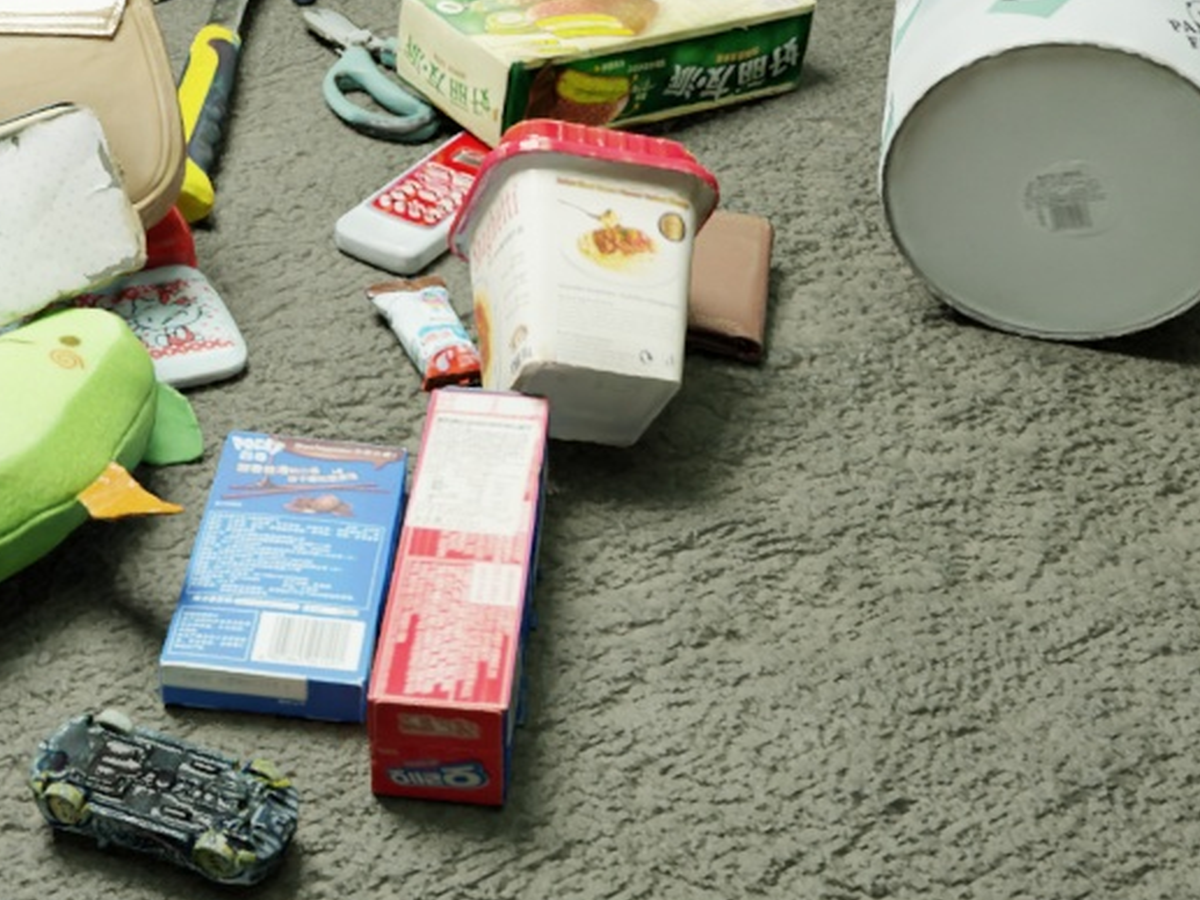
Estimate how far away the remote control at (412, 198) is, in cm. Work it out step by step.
Opposite edges: (344, 253), (490, 148)
True size parallel to the image plane ≈ 10.0 cm
Size in the image = √((490 - 344)² + (253 - 148)²) = 180 px
Focal length ≈ 2130 px
Distance from the camera = focal length × true size / size in the image = 2130 × 10.0 / 180 = 118.3 cm
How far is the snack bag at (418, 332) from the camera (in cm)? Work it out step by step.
Opposite edges: (400, 280), (465, 385)
True size parallel to the image plane ≈ 6.2 cm
Size in the image = √((465 - 400)² + (385 - 280)²) = 123 px
Distance from the camera = focal length × true size / size in the image = 2130 × 6.2 / 123 = 107.4 cm
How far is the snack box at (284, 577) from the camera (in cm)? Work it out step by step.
Opposite edges: (310, 439), (258, 713)
True size parallel to the image plane ≈ 12.1 cm
Size in the image = √((310 - 258)² + (713 - 439)²) = 279 px
Distance from the camera = focal length × true size / size in the image = 2130 × 12.1 / 279 = 92.4 cm
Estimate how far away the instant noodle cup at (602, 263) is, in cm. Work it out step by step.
Opposite edges: (581, 124), (581, 442)
True size parallel to the image plane ≈ 15.2 cm
Size in the image = 442 - 124 = 318 px
Distance from the camera = focal length × true size / size in the image = 2130 × 15.2 / 318 = 101.8 cm
